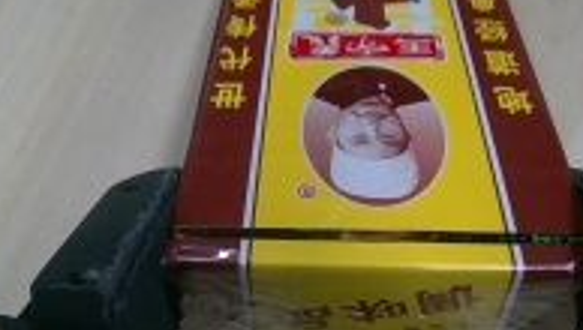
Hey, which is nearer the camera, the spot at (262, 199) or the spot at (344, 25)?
the spot at (262, 199)

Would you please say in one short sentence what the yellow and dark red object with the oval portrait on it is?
It is a box of seasoning with Chinese writing on it.

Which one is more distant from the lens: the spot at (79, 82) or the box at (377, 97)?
the spot at (79, 82)

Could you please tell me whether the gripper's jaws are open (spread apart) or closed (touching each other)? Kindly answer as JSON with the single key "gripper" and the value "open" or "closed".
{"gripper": "open"}

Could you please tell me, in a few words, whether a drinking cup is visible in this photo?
No, no cup is visible.

